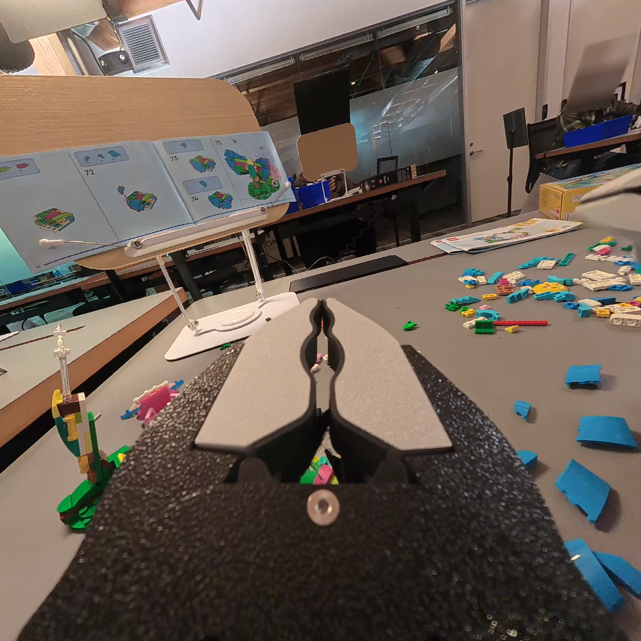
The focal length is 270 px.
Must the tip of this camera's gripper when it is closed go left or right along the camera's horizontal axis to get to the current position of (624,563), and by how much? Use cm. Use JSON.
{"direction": "right", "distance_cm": 11.8}

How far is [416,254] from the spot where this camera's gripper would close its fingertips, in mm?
511

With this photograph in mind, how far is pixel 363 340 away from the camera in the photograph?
9.8cm

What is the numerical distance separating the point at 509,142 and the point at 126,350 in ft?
11.619

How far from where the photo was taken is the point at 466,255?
1.650 feet

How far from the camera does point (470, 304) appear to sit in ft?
1.091

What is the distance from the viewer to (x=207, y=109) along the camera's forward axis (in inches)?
16.69

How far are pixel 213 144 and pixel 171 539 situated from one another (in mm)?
510

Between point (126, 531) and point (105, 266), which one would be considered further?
point (105, 266)

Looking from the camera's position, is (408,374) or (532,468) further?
(532,468)

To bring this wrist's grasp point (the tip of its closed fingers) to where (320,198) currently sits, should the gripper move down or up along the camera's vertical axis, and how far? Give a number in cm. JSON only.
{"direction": "up", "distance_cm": 76.2}

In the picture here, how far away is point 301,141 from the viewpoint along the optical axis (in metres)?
1.484

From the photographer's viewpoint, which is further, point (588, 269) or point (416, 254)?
point (416, 254)

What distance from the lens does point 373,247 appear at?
6.063 feet

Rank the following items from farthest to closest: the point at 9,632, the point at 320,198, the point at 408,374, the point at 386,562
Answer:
the point at 320,198 > the point at 9,632 > the point at 408,374 > the point at 386,562

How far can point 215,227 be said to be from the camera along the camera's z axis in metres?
0.399

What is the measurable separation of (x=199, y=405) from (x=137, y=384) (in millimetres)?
362

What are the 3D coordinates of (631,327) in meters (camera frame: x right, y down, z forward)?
(0.261, 0.006, 0.226)

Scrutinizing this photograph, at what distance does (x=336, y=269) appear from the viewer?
25.19 inches

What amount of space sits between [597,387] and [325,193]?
1715 mm

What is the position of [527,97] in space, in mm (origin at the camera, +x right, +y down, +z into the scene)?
(2591, -2783, 3364)

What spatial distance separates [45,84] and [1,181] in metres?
0.135

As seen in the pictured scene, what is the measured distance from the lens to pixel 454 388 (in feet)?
0.260

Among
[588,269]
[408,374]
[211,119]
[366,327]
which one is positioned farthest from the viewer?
[211,119]

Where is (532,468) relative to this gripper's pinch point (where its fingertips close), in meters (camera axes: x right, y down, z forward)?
(0.116, 0.091, 0.004)

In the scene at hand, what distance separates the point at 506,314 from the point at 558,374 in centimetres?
10.3

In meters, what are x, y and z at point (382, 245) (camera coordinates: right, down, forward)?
(0.911, -1.103, 3.977)
